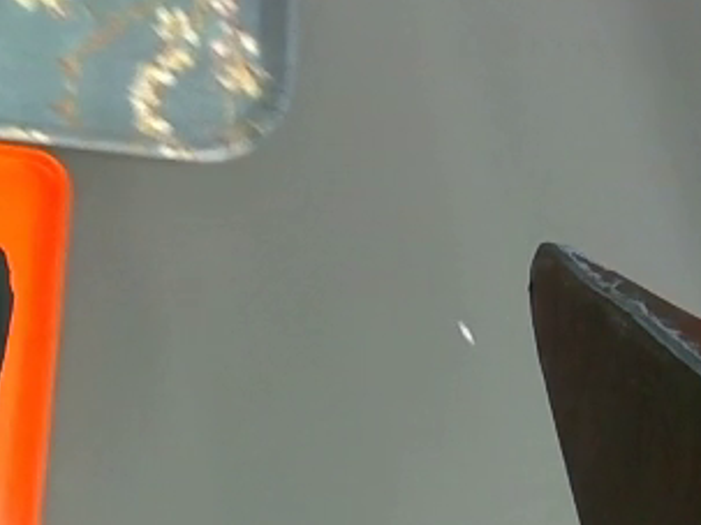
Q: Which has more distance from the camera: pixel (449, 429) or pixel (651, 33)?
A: pixel (651, 33)
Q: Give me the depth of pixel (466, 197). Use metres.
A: 0.436
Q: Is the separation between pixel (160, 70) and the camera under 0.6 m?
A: yes
